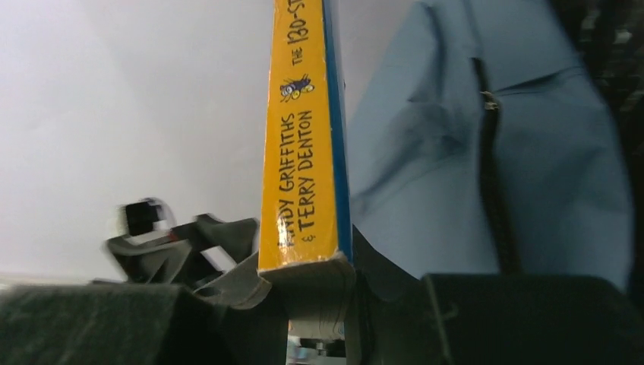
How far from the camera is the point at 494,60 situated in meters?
0.252

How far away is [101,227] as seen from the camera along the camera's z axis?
0.743 metres

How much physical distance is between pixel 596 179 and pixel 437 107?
123 mm

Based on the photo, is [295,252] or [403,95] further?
[403,95]

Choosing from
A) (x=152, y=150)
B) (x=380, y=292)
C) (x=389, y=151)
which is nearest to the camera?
(x=380, y=292)

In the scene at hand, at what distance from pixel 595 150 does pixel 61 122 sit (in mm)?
833

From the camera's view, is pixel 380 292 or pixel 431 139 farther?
pixel 431 139

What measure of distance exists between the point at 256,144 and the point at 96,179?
35.2 centimetres

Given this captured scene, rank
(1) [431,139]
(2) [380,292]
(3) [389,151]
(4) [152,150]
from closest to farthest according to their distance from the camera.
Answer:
(2) [380,292] → (1) [431,139] → (3) [389,151] → (4) [152,150]

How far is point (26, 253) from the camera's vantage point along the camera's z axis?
29.23 inches

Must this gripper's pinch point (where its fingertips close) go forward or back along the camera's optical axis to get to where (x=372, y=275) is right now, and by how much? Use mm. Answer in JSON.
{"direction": "back", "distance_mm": 66}

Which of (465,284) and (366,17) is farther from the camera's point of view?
(366,17)

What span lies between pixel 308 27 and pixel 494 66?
0.673 ft

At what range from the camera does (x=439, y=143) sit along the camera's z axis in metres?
0.278

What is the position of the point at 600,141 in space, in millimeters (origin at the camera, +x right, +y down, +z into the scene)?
(176, -28, 206)

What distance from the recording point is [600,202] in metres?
0.205

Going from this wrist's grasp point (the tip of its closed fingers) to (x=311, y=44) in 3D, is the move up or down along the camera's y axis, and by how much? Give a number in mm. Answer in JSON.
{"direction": "up", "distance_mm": 60}

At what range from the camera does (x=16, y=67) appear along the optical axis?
1.996ft

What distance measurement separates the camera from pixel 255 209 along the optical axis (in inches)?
30.24

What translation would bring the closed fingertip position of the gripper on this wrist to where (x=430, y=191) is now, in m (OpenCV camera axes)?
(0.103, -0.013, 0.141)

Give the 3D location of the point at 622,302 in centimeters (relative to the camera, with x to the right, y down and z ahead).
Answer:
(3.0, 1.2, 3.2)

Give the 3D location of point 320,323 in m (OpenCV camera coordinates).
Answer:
(-0.001, 0.048, 0.114)

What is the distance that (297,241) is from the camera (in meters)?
0.074

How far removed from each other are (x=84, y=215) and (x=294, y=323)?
0.805 metres

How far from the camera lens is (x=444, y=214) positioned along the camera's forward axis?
26.9 cm

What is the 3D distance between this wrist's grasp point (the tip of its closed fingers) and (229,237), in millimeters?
280

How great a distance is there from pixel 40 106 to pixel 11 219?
0.894 ft
